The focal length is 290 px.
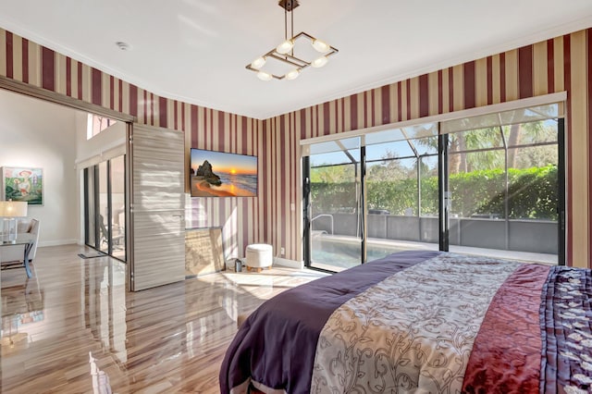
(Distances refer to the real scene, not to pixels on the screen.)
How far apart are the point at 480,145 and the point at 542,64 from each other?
918 mm

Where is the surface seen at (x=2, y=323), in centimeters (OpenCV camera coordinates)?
(-295, 127, 292)

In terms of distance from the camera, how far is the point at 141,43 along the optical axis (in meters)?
2.94

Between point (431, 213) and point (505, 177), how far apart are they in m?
0.88

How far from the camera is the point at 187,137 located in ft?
15.4

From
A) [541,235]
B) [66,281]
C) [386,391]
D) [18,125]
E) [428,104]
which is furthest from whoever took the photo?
[18,125]

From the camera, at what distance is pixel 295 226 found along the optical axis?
5117 mm

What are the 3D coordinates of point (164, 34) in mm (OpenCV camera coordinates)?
(-1268, -1561, 2791)

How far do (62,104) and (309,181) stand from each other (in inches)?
135

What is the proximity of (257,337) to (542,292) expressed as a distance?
144 centimetres

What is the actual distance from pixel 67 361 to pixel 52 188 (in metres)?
7.25

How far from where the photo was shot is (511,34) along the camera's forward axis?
2852mm

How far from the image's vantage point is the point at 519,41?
2.92 meters

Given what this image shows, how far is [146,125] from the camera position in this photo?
13.1 ft

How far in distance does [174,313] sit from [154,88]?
10.0ft

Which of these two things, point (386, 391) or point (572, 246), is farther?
point (572, 246)

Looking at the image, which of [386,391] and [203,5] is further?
[203,5]

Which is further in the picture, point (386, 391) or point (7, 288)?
point (7, 288)

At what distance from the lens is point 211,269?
192 inches

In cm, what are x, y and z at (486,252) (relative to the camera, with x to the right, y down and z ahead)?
(220, 65, 336)

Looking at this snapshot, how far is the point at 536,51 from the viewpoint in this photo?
290 cm

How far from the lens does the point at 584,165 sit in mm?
2695

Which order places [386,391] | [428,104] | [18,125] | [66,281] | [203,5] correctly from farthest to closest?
[18,125], [66,281], [428,104], [203,5], [386,391]
